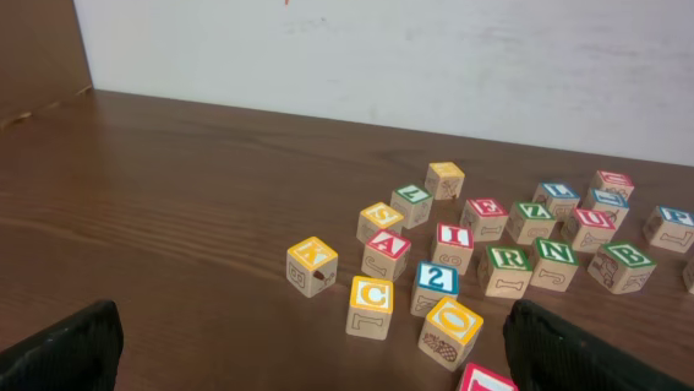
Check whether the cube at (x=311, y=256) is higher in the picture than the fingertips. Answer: Yes.
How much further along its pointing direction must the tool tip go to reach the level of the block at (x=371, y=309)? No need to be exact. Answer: 0.13 meters forward.
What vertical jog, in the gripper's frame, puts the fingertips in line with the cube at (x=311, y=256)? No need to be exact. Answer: The up/down move of the end effector in its own frame that lines it up with the cube at (x=311, y=256) is 0.12 meters down.
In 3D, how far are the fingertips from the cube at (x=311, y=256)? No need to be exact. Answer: 0.22 meters from the fingertips.
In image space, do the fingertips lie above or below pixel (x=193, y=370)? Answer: In the picture, the fingertips are above pixel (x=193, y=370).
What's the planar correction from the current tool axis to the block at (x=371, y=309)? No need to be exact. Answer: Move the gripper 0.04 meters right and 0.12 meters down.
